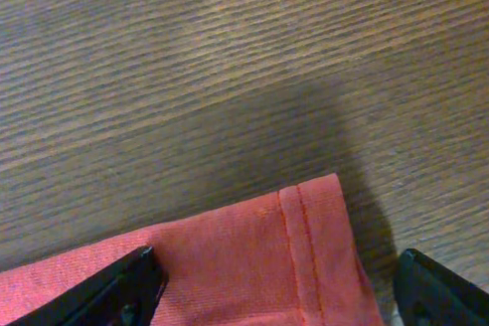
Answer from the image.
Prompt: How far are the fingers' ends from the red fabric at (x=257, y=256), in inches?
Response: approx. 0.3 in

